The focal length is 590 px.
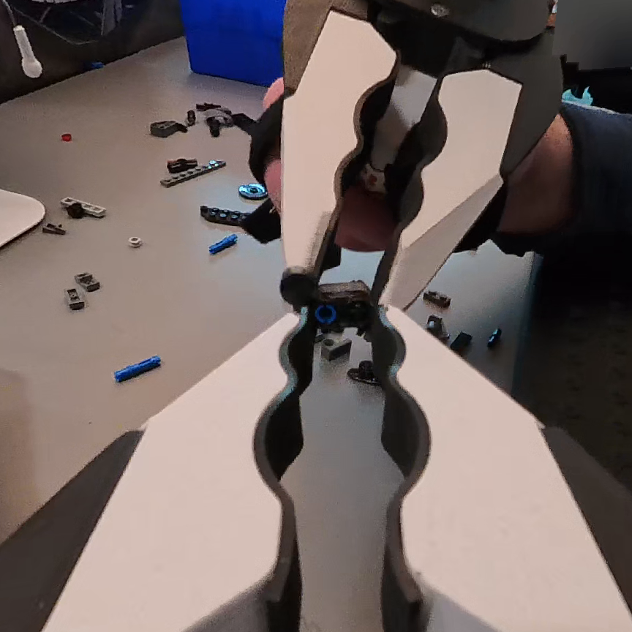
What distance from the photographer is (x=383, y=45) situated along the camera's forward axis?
19.2 centimetres

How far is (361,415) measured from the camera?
29.2cm

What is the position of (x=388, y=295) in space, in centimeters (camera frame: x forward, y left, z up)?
(15.4, -2.0, 0.4)

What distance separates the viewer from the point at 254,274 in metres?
0.388

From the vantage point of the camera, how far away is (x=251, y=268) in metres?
0.395

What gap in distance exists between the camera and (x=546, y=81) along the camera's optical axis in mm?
197

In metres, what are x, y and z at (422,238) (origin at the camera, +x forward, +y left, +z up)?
(0.159, -0.030, 0.019)

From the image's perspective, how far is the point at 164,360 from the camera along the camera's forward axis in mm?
316

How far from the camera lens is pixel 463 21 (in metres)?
0.199

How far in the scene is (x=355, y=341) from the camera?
13.39 inches

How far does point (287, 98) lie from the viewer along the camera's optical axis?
0.177 meters
